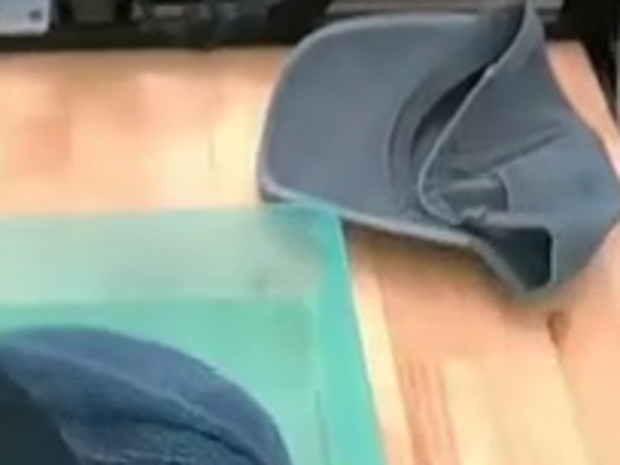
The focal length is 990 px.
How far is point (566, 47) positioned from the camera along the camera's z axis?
2.568 feet

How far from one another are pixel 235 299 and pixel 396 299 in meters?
0.096

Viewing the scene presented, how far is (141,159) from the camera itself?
659 millimetres

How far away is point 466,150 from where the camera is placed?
0.671 meters

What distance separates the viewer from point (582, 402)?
562mm

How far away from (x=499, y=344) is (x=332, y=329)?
105mm

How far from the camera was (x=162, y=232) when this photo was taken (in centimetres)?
54.8

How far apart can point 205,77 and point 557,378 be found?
12.80 inches

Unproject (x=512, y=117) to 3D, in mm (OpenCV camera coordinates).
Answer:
(127, -72, 676)

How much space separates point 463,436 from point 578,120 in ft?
0.831

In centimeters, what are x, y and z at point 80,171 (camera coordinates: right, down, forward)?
(-15.2, -4.0, 64.4)

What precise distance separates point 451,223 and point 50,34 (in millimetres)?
323

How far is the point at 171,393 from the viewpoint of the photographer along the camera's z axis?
10.8 cm

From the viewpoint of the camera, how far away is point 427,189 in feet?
2.134

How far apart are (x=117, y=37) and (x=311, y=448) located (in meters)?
0.361

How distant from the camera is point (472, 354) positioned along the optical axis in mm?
577

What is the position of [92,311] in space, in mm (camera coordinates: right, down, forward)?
(-128, 46, 567)

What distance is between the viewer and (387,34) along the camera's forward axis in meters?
0.672
